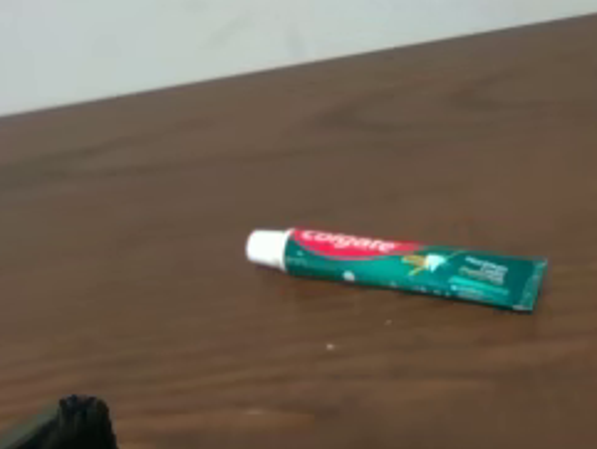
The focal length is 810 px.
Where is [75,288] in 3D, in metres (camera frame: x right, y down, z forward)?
(-0.111, 0.032, 0.456)

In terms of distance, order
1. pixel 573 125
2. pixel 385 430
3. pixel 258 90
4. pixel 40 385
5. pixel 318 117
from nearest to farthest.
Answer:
pixel 385 430 < pixel 40 385 < pixel 573 125 < pixel 318 117 < pixel 258 90

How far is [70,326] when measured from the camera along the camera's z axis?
0.431 m

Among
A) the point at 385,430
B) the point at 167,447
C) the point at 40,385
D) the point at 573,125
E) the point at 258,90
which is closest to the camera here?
the point at 385,430

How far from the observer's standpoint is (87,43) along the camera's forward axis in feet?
2.077

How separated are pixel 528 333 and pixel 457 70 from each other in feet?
0.875

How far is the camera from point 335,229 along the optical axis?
0.439 meters

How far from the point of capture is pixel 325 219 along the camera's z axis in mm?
450

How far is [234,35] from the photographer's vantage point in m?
0.620

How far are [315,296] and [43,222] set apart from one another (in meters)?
0.203

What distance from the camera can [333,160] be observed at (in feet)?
1.644

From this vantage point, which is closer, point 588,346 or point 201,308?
point 588,346

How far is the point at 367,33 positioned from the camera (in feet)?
2.002

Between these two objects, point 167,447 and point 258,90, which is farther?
point 258,90

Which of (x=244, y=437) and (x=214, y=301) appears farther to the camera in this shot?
(x=214, y=301)

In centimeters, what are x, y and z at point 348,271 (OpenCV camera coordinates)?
(2.5, 2.2, 38.8)

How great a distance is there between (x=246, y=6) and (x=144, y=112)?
10.7 centimetres

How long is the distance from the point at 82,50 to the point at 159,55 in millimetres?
55

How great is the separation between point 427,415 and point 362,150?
21.5 cm

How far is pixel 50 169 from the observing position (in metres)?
0.576

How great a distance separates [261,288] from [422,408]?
0.392ft

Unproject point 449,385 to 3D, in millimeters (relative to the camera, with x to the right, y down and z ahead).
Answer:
(62, 66, 331)

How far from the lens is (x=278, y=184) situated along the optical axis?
0.492m
